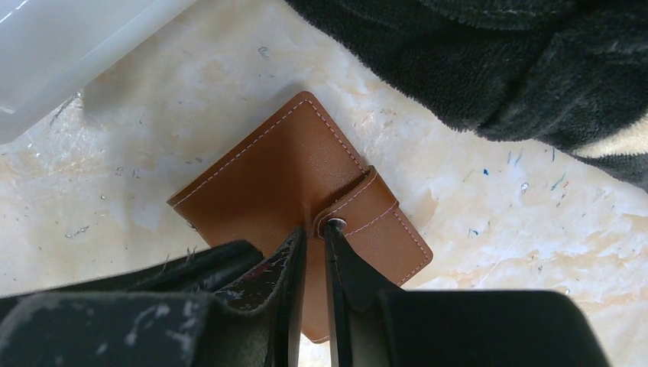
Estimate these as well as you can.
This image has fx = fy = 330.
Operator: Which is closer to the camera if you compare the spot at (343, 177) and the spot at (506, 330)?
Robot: spot at (506, 330)
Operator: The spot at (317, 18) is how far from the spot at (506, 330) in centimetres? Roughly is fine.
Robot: 12
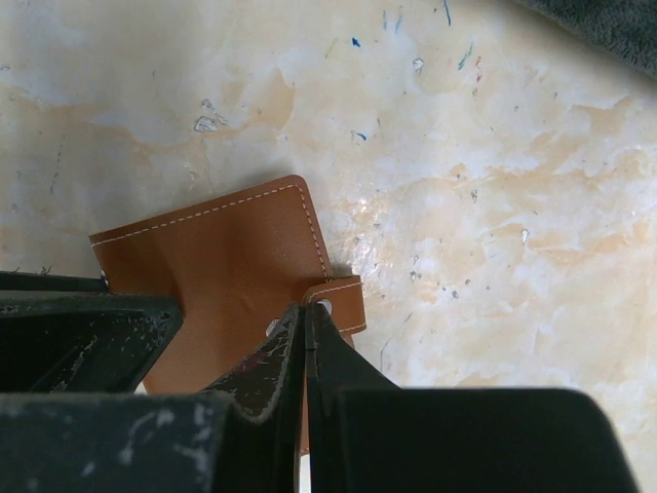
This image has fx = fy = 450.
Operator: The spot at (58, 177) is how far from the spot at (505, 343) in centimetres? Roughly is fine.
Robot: 20
